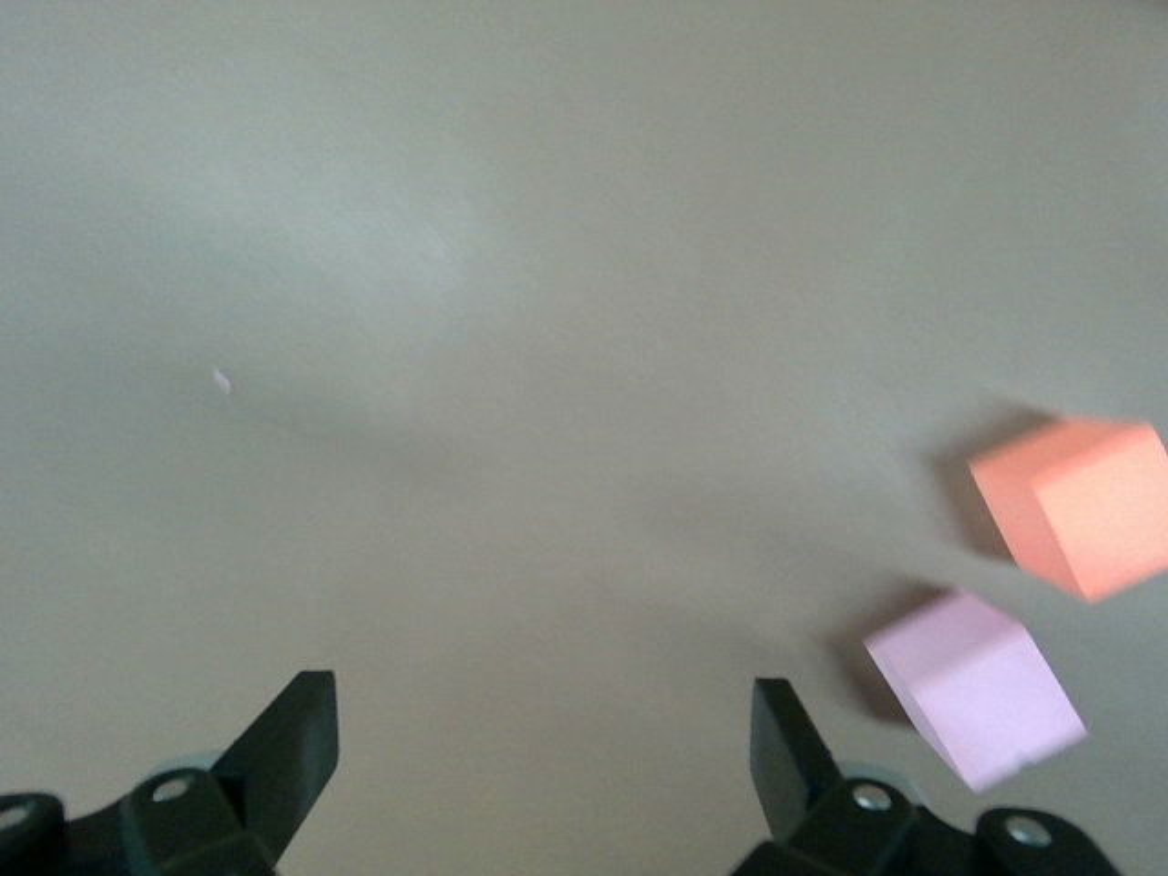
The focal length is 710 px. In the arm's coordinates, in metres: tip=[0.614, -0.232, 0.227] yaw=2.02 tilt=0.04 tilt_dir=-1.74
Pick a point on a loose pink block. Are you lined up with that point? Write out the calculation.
Loose pink block: pixel (977, 687)
Where the gripper would land: (584, 529)
Gap right in the image ≈ 0.184 m
Gap up in the image ≈ -0.065 m
Image right, in the arm's axes = (cos(yaw), sin(yaw)) = (cos(2.02), sin(2.02)) = (-0.434, 0.901)
Image up, in the arm's axes = (-sin(yaw), cos(yaw)) = (-0.901, -0.434)
Move = gap right × image right + gap up × image up = 0.184 × (-0.434, 0.901) + (-0.065) × (-0.901, -0.434) = (-0.021, 0.194) m
Target = tip + move = (0.614, -0.232) + (-0.021, 0.194) = (0.593, -0.038) m
Distance to move = √((-0.021)² + 0.194²) = 0.195 m
Lined up (within 0.02 m)? 0.195 ≥ 0.02, so no
